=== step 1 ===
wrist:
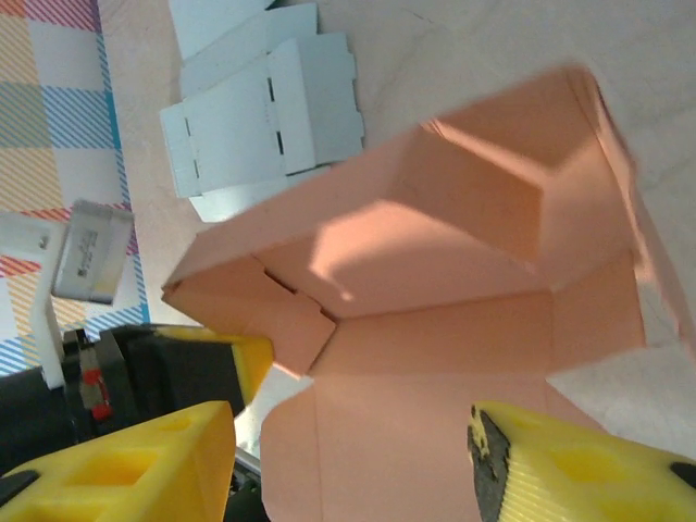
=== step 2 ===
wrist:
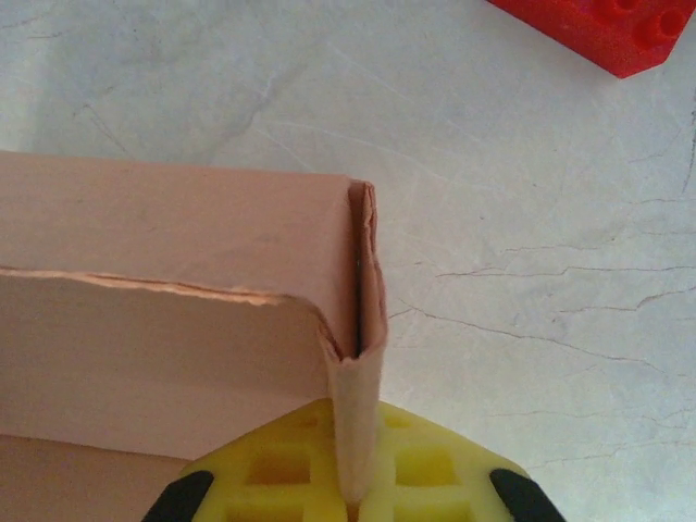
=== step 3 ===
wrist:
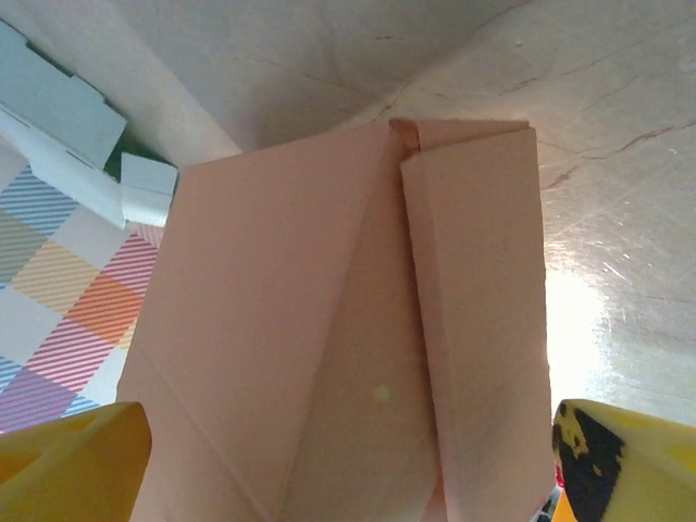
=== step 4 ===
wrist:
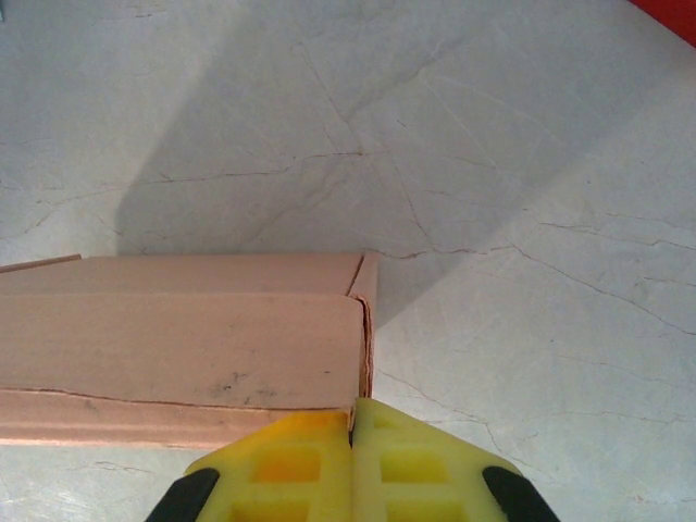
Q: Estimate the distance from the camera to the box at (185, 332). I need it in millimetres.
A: 110 millimetres
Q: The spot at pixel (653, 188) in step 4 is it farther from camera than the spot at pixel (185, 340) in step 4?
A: yes
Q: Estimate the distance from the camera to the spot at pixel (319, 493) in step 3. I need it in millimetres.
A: 76 millimetres
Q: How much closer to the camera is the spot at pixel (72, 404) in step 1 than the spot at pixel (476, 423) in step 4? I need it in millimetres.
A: 46 millimetres
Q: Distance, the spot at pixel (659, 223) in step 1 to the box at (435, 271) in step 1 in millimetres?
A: 132 millimetres
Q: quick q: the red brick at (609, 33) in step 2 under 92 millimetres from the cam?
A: no
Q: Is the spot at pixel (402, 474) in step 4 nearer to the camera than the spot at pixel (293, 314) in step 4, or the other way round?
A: the spot at pixel (402, 474) in step 4
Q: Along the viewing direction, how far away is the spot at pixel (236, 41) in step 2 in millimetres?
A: 144 millimetres
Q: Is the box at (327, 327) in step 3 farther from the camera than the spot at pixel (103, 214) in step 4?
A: no
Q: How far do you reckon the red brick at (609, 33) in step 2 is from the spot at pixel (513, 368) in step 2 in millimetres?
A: 121 millimetres
